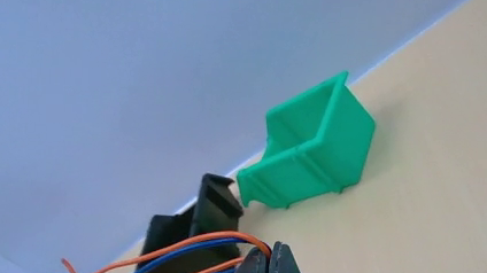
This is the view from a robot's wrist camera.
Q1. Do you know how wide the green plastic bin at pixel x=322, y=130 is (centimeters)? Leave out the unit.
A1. 18.1

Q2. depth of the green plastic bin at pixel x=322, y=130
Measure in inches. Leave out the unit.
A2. 18.7

